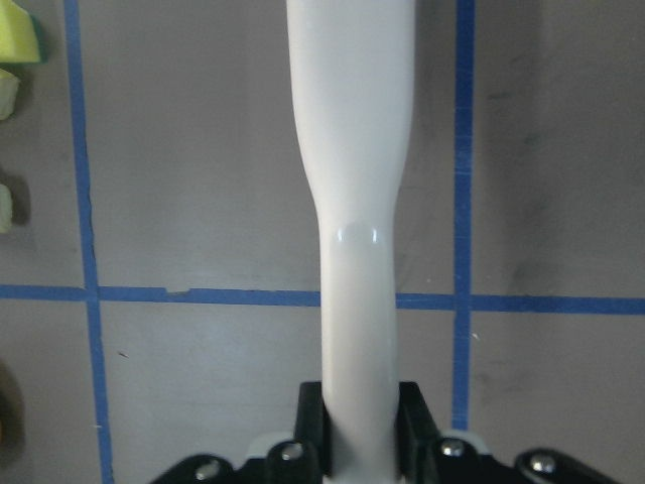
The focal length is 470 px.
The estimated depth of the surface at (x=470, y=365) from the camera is 28.6 cm.
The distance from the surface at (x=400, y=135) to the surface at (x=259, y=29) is 17.6 cm.
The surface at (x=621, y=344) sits 27.2 cm from the camera.
